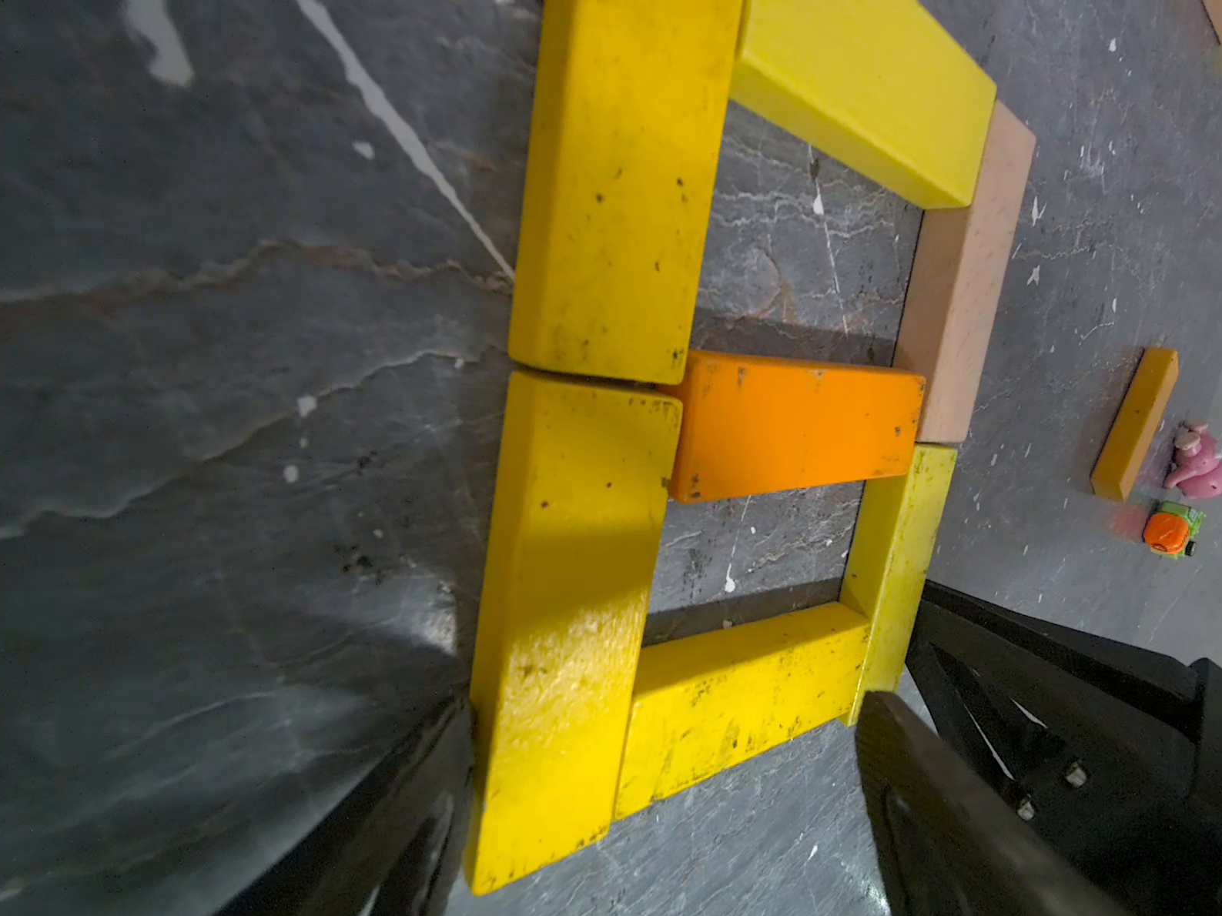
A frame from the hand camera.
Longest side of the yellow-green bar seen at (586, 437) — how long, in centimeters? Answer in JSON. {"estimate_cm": 8.9}
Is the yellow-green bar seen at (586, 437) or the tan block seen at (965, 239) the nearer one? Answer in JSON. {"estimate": "yellow-green bar"}
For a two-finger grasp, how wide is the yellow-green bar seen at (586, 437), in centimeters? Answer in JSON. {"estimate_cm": 3.1}
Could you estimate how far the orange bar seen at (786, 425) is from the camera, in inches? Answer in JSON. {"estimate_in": 4.6}
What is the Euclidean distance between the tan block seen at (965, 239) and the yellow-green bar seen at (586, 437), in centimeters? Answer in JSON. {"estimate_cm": 12.3}
